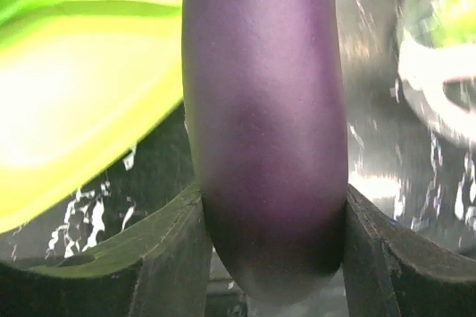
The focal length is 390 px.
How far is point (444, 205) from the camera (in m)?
0.368
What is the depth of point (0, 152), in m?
0.287
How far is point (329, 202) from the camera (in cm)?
11.4
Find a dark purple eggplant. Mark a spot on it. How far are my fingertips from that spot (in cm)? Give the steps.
Where the fingertips would meet: at (276, 191), depth ≈ 14.9 cm
Dark purple eggplant: at (264, 103), depth ≈ 10.1 cm
Ahead = object depth - fingertip depth = 10.1 - 14.9 = -4.8 cm
Right of the fingertips ≈ -0.2 cm
Down from the fingertips ≈ -2.9 cm
Distance = sqrt(ahead^2 + right^2 + down^2) = sqrt((-4.8)^2 + (-0.2)^2 + (-2.9)^2) = 5.6 cm
